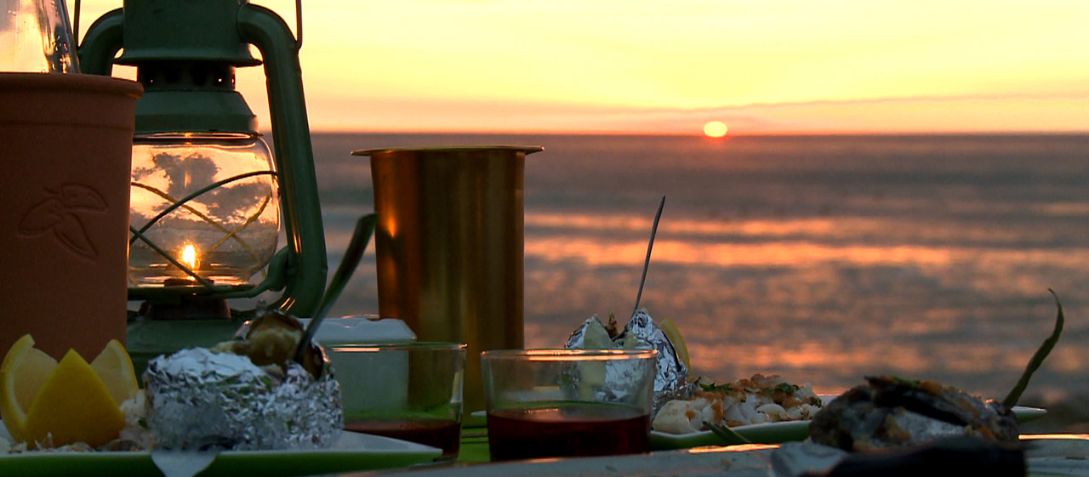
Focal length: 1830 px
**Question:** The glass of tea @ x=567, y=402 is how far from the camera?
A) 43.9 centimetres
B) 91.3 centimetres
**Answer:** B)

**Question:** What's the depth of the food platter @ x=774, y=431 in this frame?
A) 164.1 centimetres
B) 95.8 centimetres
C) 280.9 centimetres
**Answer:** B)

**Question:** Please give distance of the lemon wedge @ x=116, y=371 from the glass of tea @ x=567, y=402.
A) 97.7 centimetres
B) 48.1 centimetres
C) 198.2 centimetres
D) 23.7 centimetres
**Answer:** D)

